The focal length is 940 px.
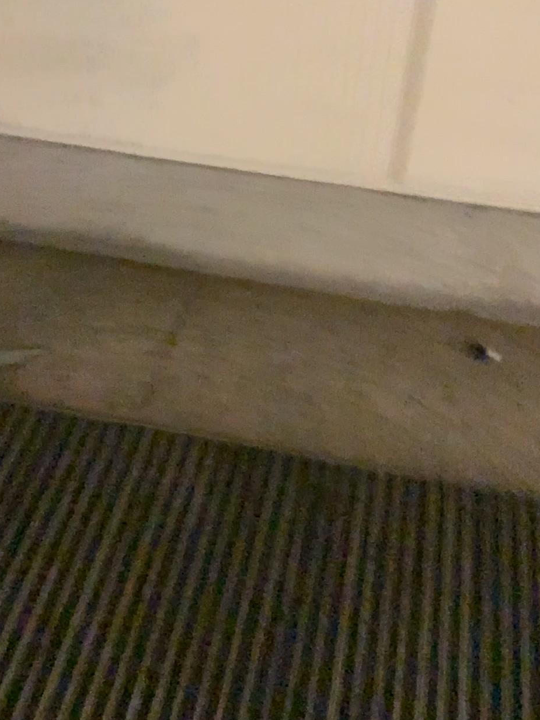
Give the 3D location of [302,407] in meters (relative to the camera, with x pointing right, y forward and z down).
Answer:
(0.06, 1.84, 0.09)

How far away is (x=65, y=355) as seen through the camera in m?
1.92

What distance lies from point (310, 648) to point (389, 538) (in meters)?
0.25

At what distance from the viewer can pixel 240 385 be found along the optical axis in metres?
1.88

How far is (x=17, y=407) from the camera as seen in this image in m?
1.81

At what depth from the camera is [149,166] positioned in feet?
6.42

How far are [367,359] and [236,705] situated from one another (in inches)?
30.9

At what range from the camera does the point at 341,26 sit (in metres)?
1.68

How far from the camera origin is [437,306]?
207 cm

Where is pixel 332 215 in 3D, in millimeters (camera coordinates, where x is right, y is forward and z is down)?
(133, 1968, -307)

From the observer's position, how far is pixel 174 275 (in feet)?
6.96

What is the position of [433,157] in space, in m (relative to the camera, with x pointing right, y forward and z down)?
(0.33, 1.84, -0.40)

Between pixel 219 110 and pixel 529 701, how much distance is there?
119 centimetres

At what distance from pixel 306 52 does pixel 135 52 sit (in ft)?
1.08

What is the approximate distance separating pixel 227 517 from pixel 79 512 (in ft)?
0.84

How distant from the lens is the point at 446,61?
5.56 feet

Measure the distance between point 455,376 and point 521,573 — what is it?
464 millimetres

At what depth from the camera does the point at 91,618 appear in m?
1.50
